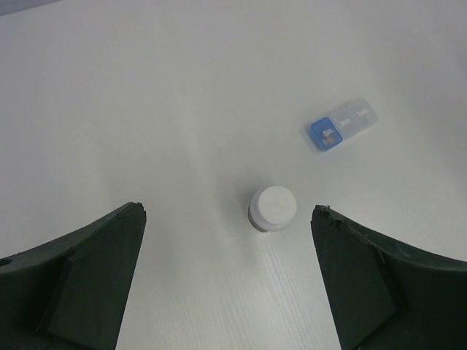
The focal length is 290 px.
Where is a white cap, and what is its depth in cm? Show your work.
Location: (273, 205)
Endpoints: (249, 208), (296, 208)
Span in pixels = 296 - 249 = 47 px
Physical span ≈ 4.8 cm
Distance = focal length · physical span / span in pixels = 290 · 4.8 / 47 = 29.6 cm
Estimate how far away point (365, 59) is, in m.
0.42
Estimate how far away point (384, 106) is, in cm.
40.1
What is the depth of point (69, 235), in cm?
9.9
